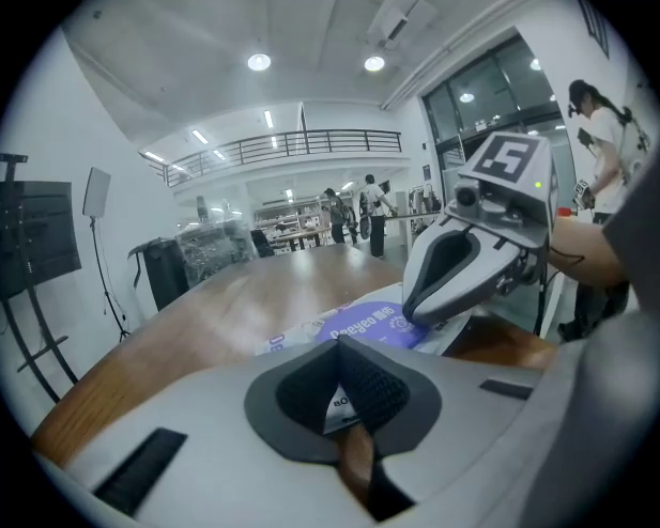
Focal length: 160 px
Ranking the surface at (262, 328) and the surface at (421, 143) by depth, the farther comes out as the surface at (421, 143).
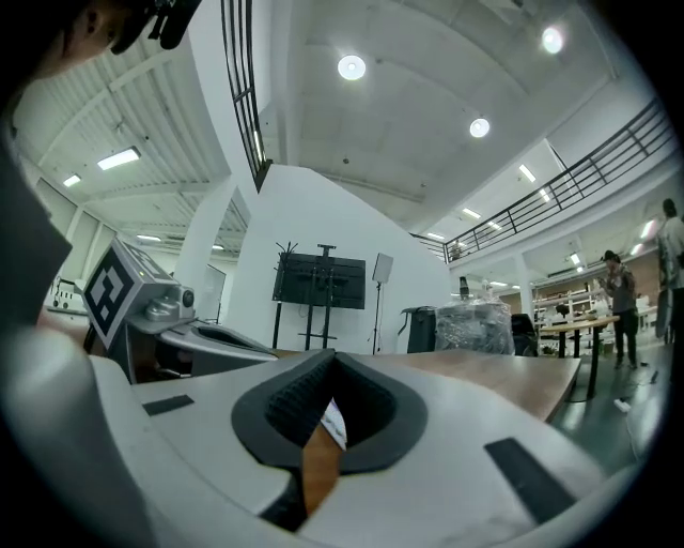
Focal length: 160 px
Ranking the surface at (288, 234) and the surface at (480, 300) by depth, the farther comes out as the surface at (288, 234).
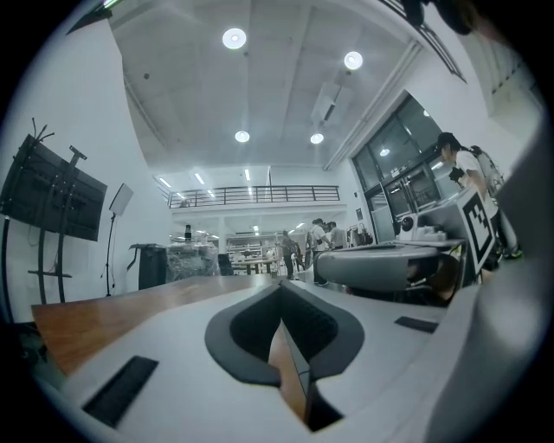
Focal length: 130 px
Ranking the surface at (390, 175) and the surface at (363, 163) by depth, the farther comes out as the surface at (363, 163).
